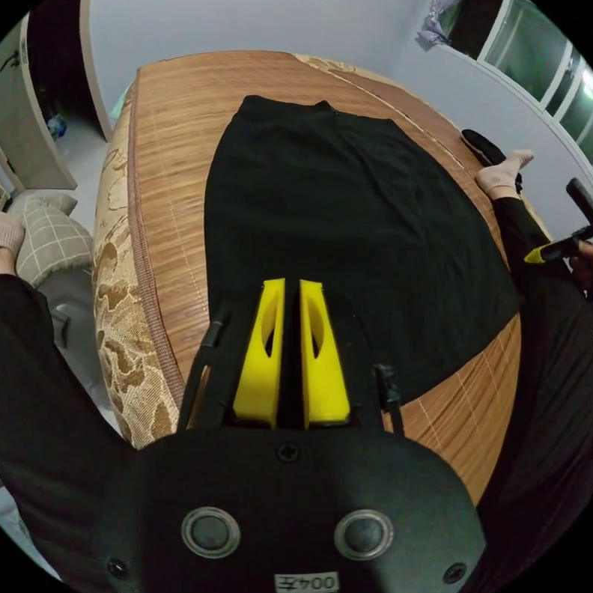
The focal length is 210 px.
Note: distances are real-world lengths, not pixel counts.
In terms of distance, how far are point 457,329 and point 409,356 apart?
0.140 m

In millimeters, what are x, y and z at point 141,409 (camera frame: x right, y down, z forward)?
(-191, 144, 197)

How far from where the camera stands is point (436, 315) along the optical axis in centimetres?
32.7

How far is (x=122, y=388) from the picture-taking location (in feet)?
0.681

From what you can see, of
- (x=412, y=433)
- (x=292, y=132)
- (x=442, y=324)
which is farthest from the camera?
(x=292, y=132)

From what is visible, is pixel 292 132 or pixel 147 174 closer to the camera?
pixel 147 174

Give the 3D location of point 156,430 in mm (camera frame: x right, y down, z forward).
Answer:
(-168, 165, 191)

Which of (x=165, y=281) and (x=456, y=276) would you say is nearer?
(x=165, y=281)

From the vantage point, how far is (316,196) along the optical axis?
36.5 cm

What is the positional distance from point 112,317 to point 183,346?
0.423 feet

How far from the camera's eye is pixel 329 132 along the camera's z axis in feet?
1.519

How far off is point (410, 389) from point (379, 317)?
0.394ft

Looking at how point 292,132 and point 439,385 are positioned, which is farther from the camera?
point 292,132

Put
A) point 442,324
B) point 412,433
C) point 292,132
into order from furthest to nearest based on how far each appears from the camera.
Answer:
1. point 292,132
2. point 442,324
3. point 412,433

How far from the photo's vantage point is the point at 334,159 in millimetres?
425

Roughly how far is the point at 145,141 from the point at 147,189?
0.209 meters

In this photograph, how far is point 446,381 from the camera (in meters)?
0.293

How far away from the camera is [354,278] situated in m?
0.318

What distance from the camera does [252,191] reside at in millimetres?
338

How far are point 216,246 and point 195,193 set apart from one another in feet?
0.409

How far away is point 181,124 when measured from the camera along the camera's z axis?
0.392 meters

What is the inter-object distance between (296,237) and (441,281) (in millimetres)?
296

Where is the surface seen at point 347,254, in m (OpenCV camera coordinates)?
(0.082, -0.066, 0.330)
